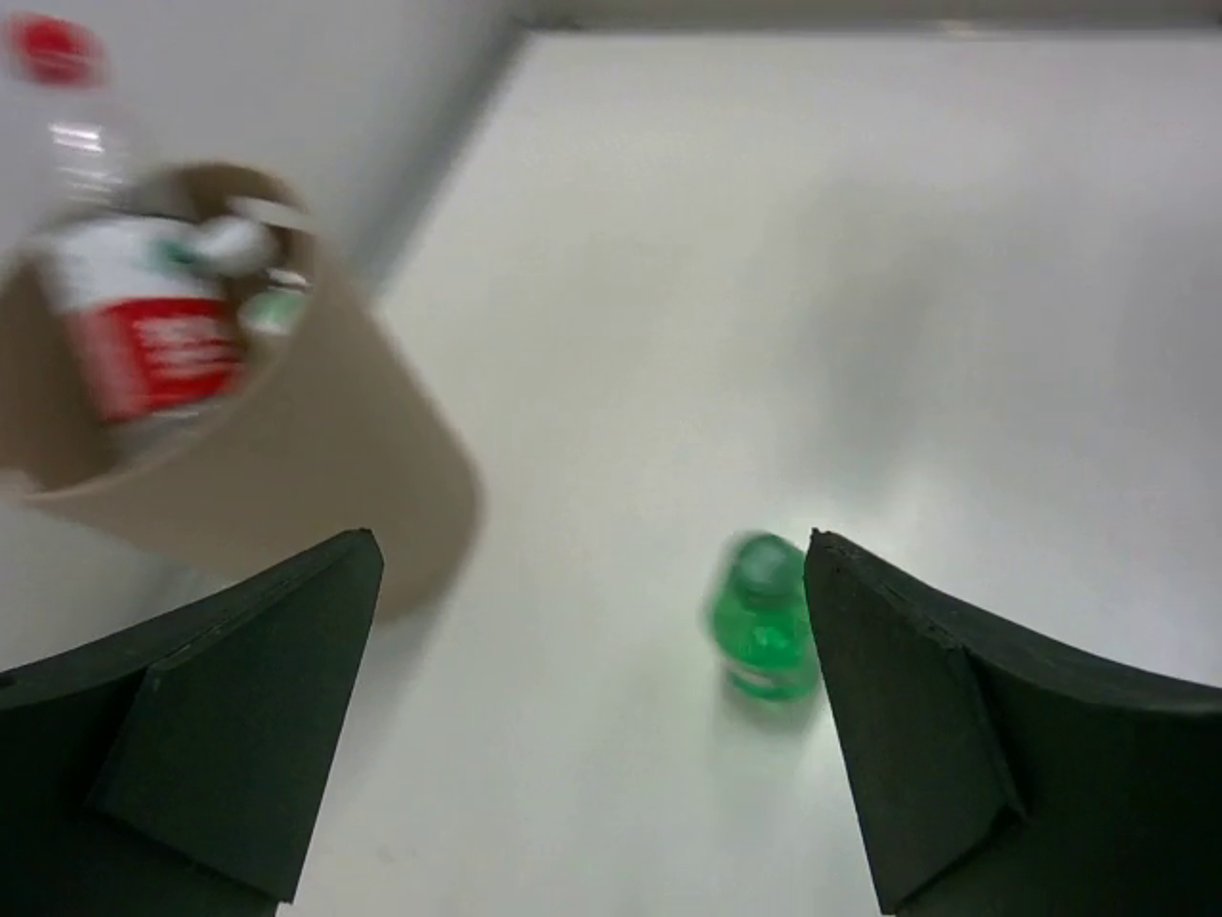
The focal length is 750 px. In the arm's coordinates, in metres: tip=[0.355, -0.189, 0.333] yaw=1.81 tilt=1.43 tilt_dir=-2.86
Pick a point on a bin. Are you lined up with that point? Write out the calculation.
Bin: at (329, 440)
Where the gripper would land, going straight down: (770, 783)
Offset right in the picture ~ -0.166 m
Offset up in the picture ~ 0.129 m
Picture right, in the arm's axes = (cos(yaw), sin(yaw)) = (cos(1.81), sin(1.81)) = (-0.237, 0.972)
Picture up, in the arm's axes = (-sin(yaw), cos(yaw)) = (-0.972, -0.237)
Move = offset right * picture right + offset up * picture up = -0.166 * (-0.237, 0.972) + 0.129 * (-0.972, -0.237) = (-0.086, -0.192) m
Goal = tip + move = (0.355, -0.189) + (-0.086, -0.192) = (0.269, -0.381) m
Length of the move = sqrt((-0.086)**2 + (-0.192)**2) = 0.210 m
Lined up (within 0.02 m)? 0.210 >= 0.02, so no
